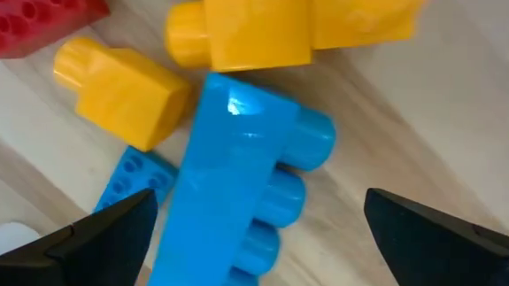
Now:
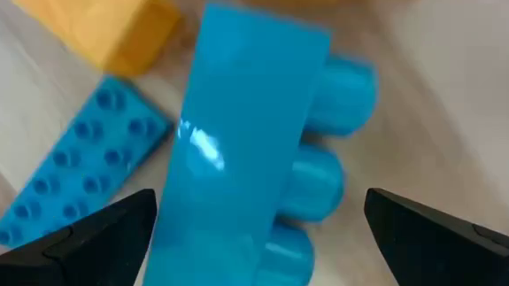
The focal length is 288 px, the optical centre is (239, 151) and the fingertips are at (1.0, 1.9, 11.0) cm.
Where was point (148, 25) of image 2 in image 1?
[170, 106]
